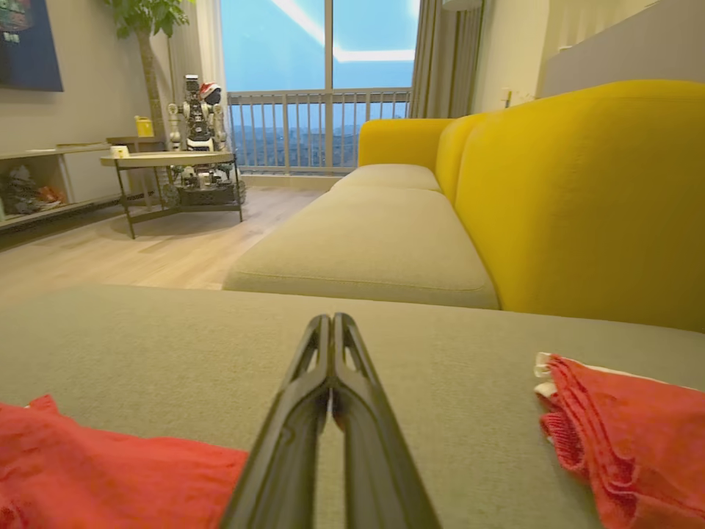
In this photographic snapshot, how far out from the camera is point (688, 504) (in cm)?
19.6

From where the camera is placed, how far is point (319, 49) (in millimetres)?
3892

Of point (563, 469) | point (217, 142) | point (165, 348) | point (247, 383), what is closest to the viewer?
point (563, 469)

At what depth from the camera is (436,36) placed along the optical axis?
3449 millimetres

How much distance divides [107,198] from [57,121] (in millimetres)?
640

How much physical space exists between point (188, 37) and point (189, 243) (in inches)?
109.67

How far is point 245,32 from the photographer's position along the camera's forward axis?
3938 millimetres

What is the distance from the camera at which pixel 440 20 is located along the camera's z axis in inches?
134.88

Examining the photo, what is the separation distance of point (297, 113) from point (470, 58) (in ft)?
5.888

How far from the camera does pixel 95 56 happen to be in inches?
109.58

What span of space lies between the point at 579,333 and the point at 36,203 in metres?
2.863

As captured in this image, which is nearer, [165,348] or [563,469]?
[563,469]

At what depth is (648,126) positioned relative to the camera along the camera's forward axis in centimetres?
52.4

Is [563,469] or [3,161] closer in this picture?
[563,469]

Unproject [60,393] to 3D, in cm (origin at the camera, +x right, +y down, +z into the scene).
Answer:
(-26.8, 11.8, 30.1)

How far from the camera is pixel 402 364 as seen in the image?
354mm

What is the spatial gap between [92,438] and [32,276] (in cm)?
186.1

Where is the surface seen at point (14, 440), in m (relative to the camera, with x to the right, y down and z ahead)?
(-0.223, 0.115, 0.209)

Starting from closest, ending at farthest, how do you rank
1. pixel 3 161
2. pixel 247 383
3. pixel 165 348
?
1. pixel 247 383
2. pixel 165 348
3. pixel 3 161

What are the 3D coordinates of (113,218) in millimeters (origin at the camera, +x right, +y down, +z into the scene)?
(-1796, -349, 2623)

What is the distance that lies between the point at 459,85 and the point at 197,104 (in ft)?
7.728

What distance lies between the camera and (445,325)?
442 mm
